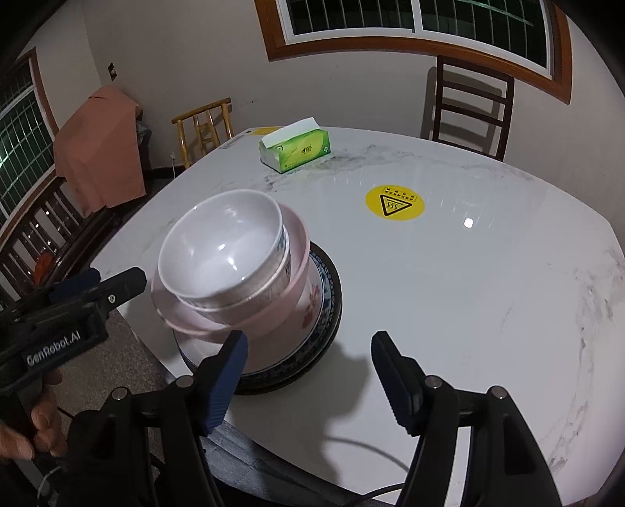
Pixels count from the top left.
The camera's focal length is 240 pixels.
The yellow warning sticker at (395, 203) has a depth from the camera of 35.7 centimeters.
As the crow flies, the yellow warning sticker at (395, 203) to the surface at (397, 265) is 12.8 centimeters.
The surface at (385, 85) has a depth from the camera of 82.3 centimeters.
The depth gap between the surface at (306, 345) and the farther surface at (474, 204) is 13.1 centimeters.
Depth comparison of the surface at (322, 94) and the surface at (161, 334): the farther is the surface at (322, 94).
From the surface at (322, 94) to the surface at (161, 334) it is 124.1 centimeters.
